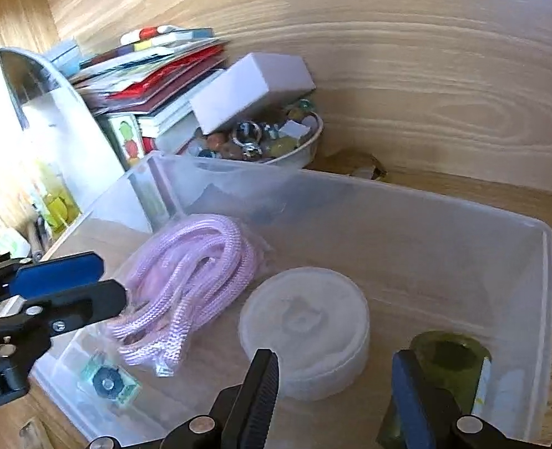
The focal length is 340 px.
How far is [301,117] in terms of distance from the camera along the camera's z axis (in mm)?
264

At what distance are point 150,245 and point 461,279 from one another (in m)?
0.204

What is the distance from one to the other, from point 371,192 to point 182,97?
178 mm

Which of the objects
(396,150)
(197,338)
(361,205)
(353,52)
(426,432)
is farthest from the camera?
(396,150)

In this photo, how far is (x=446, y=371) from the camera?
11.4 centimetres

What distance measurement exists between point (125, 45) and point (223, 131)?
0.488 ft

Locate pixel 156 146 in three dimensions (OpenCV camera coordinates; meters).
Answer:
(-0.097, -0.063, 0.258)

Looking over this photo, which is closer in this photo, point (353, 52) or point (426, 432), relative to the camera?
point (426, 432)

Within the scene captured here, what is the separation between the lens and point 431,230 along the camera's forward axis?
0.153 meters

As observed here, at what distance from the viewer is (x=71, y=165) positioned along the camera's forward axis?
298 mm

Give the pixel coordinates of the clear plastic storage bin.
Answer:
(540,296)

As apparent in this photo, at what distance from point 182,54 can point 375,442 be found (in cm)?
28.0

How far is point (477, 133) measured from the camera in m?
0.235

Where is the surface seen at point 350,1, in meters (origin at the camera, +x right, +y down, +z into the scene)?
(0.048, -0.172, 0.217)

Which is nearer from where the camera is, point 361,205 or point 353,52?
point 361,205

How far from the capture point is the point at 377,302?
19.0 cm

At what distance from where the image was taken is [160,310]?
190 millimetres

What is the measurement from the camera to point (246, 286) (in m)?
0.214
